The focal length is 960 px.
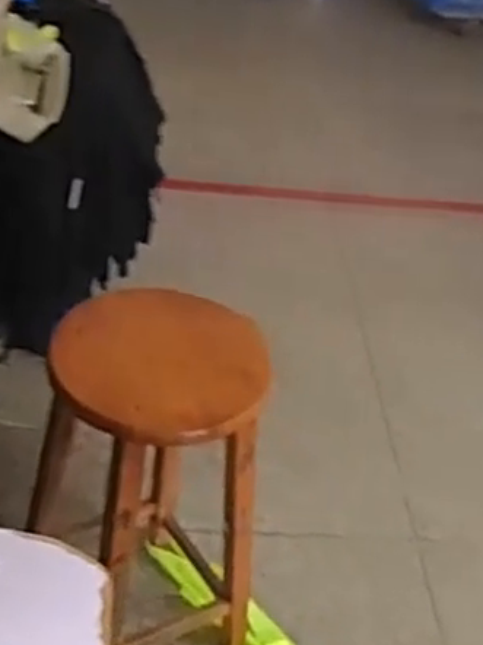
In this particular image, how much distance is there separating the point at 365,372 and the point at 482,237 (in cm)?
54.9

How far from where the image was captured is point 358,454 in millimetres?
1839

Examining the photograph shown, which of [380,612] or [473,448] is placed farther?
[473,448]

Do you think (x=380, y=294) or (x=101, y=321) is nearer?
(x=101, y=321)

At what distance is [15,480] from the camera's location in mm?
1701

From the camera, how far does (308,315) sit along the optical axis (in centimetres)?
219.4

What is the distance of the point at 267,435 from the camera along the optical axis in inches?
73.92

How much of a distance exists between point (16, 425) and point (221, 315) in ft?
2.36

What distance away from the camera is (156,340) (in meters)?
1.12

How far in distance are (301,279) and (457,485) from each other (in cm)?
63.0

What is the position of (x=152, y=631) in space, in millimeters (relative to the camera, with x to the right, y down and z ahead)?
(-133, 463, 1408)

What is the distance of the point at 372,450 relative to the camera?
6.060ft

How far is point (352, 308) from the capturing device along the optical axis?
2225 millimetres

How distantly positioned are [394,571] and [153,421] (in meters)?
0.74

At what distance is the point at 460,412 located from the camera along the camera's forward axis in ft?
6.30

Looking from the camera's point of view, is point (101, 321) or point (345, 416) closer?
point (101, 321)

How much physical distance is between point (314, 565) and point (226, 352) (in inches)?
26.59

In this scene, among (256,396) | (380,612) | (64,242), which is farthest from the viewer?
(64,242)

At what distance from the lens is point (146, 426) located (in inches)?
42.35

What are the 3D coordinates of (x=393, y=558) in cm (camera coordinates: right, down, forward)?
(26.5, 41.3, 166.0)

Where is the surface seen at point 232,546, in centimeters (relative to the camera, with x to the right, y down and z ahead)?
(-1.2, 31.3, 131.9)

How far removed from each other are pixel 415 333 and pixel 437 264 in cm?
17.9

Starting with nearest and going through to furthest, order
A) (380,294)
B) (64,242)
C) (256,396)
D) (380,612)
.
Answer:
(256,396) < (380,612) < (64,242) < (380,294)
